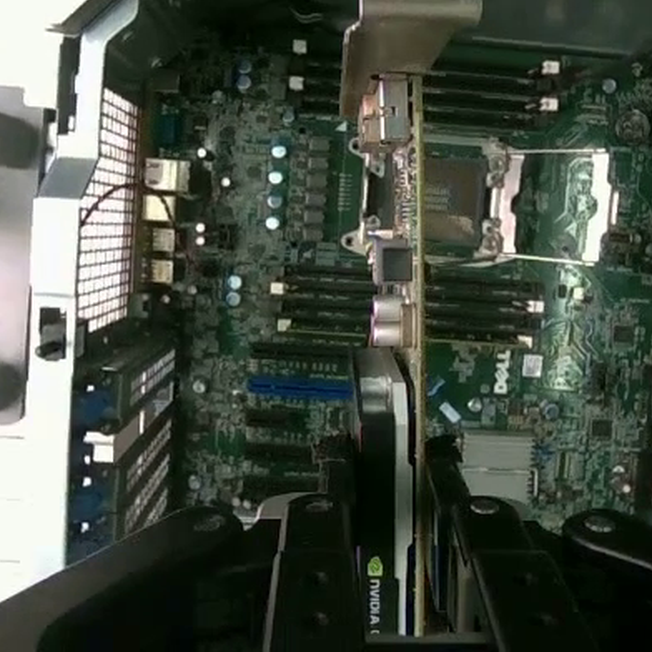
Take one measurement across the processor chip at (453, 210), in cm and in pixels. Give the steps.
Actual size: about 5.0 cm
Edges: (452, 244), (456, 158)
Size in the image = sqrt((456 - 452)^2 + (244 - 158)^2) = 86 px
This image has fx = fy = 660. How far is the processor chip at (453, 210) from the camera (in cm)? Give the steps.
Depth = focal length * actual size / size in the image = 660 * 5.0 / 86 = 38.4 cm
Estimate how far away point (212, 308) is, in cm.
38.6
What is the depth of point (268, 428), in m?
0.39
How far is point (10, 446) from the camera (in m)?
0.41
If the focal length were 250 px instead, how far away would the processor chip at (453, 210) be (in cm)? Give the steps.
Depth = focal length * actual size / size in the image = 250 * 5.0 / 86 = 14.5 cm
